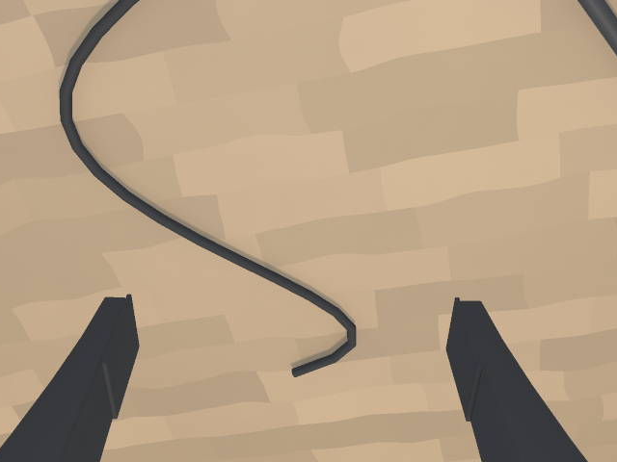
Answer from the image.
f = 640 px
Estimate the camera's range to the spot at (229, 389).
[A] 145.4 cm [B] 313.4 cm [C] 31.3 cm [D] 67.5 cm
C
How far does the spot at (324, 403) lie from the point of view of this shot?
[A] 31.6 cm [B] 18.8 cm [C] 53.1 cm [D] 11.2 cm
A
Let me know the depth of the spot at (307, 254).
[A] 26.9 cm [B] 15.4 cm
A
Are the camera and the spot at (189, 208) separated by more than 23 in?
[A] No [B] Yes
A
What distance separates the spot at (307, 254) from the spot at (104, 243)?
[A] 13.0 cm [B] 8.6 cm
B
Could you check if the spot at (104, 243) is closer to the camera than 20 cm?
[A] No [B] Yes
A
